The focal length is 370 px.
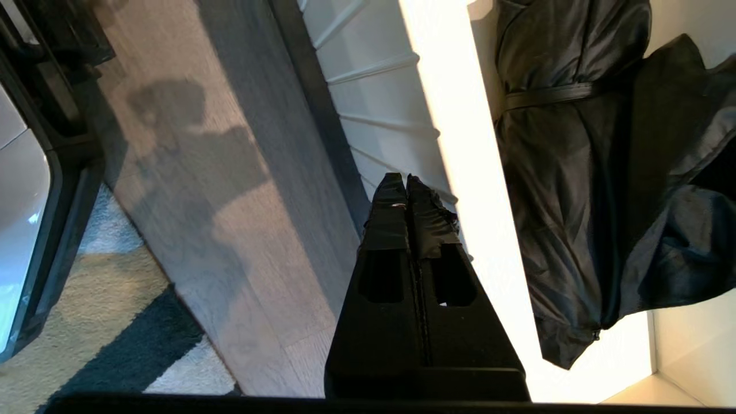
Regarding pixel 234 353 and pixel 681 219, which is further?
pixel 234 353

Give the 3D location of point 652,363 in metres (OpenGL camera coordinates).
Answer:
(0.268, -0.148, -0.347)

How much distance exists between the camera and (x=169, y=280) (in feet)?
1.600

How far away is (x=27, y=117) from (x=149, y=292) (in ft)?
1.085

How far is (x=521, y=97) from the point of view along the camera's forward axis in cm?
20.5

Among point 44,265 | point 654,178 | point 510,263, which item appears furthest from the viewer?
point 44,265

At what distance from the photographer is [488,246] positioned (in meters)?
0.117

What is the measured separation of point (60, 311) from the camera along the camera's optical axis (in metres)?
0.453

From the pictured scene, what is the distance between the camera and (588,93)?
190 mm

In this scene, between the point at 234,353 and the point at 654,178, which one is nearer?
the point at 654,178

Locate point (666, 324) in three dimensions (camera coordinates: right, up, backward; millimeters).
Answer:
(259, -102, -320)

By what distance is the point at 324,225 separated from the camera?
0.532m

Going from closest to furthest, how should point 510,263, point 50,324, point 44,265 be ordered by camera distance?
point 510,263, point 44,265, point 50,324

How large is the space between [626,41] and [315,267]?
1.481 ft

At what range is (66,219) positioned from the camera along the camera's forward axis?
24.2 cm

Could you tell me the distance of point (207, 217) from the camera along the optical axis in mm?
483

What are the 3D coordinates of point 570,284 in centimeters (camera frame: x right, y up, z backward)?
(10.1, -3.9, -18.5)

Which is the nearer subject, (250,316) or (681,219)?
(681,219)

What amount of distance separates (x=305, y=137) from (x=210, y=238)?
0.186 metres

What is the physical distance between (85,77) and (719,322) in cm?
62.9

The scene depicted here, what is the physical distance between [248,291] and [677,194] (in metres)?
0.494

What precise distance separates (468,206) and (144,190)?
1.509 ft

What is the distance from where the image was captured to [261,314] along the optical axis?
0.541m
